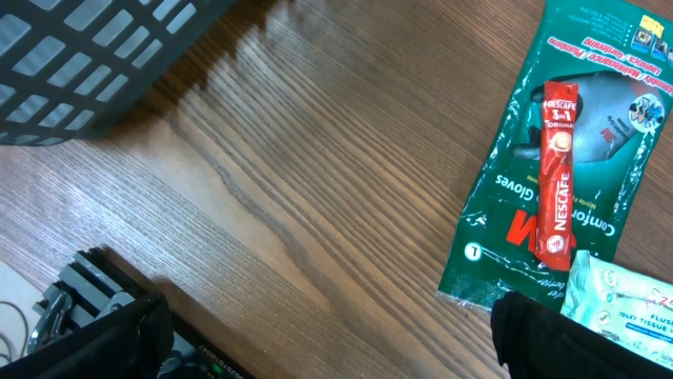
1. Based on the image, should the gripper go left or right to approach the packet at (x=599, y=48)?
right
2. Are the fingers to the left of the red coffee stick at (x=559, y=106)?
yes
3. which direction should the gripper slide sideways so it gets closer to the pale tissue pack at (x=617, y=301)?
right
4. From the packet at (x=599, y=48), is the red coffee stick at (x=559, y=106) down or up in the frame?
down
